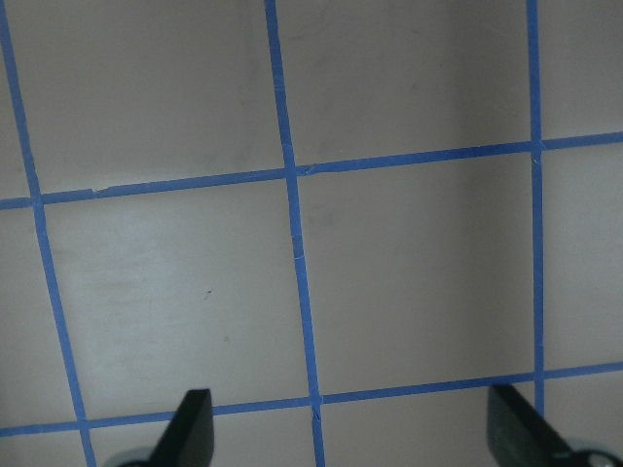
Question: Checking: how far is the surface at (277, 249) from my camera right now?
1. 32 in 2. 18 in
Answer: 2. 18 in

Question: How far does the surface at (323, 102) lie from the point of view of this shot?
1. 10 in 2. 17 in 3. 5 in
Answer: 2. 17 in

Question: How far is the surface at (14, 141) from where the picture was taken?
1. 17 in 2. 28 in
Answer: 1. 17 in

